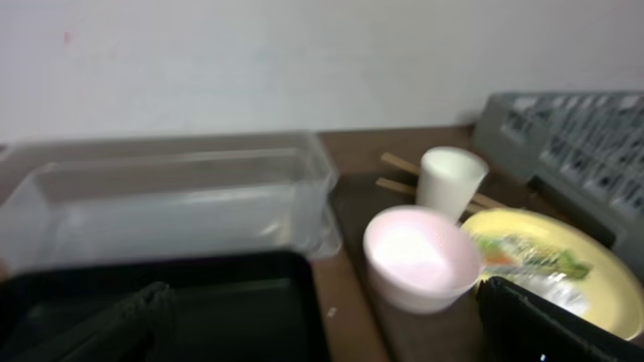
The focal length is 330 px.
1. Q: Based on the wrist camera image, which vertical direction must the end effector shift to point directly at the black tray at 249,320? Use a full sentence.
Judging by the wrist camera, the tool tip reaches alignment with the black tray at 249,320 by moving down.
2. How far must the fingertips go to be at the yellow plate at 611,288? Use a full sentence.
The distance separating the yellow plate at 611,288 from the fingertips is 42.0 cm.
3. How far does the TCP still need to travel forward to reach the level of the black tray at 249,320? Use a full sentence.
For the fingertips to be even with the black tray at 249,320, the arm must advance 14.4 cm.
4. Should the TCP slide left or right to align with the black tray at 249,320? Use a full sentence.
To bring the tool in line with the black tray at 249,320, nudge it left.
